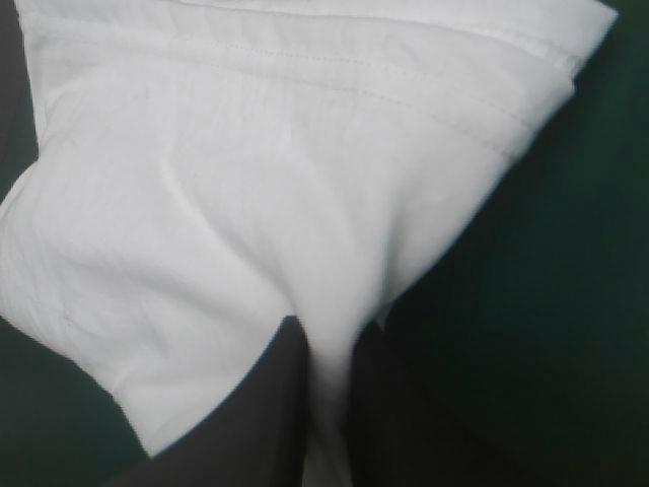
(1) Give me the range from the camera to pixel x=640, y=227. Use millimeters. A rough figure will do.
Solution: Along the camera's viewing axis, pixel x=640, y=227 is 100 mm out.
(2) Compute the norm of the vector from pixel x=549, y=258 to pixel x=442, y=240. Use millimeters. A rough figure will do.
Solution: Taking depth into account, pixel x=549, y=258 and pixel x=442, y=240 are 23 mm apart.
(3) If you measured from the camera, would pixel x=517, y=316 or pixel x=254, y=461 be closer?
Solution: When pixel x=517, y=316 and pixel x=254, y=461 are compared by distance to the camera, the closer is pixel x=254, y=461.
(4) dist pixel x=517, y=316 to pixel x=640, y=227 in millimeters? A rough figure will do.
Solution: The direct distance between pixel x=517, y=316 and pixel x=640, y=227 works out to 31 mm.
